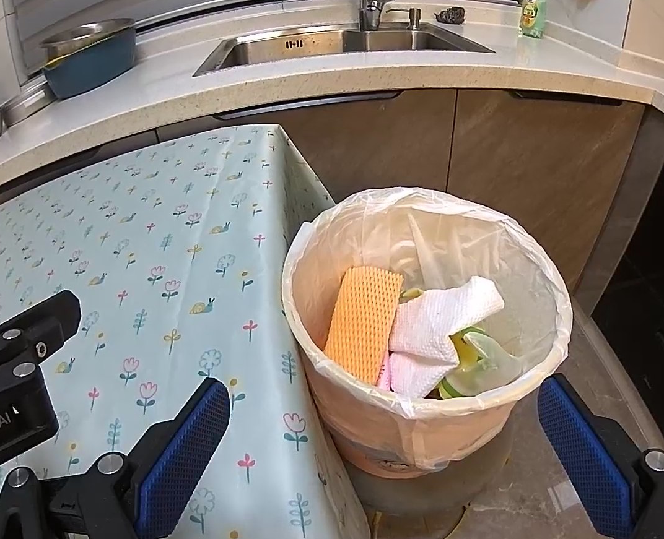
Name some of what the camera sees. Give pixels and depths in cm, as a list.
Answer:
- orange sponge cloth (361,318): 37.9 cm
- crumpled white paper towel (438,324): 33.0 cm

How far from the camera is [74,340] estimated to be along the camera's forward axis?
0.276m

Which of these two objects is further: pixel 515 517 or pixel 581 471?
pixel 515 517

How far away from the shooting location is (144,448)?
73 millimetres

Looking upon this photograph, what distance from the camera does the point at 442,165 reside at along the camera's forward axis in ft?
2.252

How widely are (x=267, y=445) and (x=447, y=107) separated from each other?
0.597m

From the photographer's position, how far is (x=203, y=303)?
291 mm

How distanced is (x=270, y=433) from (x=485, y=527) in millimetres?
814

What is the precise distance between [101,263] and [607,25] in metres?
1.141

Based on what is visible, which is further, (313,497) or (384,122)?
(384,122)

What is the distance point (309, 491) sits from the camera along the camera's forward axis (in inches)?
7.36

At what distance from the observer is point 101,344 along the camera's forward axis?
270 millimetres

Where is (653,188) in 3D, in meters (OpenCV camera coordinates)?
(0.746, -0.200, 0.657)

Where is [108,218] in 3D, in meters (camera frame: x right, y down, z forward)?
(-0.273, -0.062, 0.407)

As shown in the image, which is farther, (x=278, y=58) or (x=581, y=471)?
(x=278, y=58)

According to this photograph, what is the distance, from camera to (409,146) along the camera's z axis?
0.650m

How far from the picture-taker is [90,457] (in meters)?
0.200

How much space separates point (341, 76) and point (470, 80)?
0.216 m
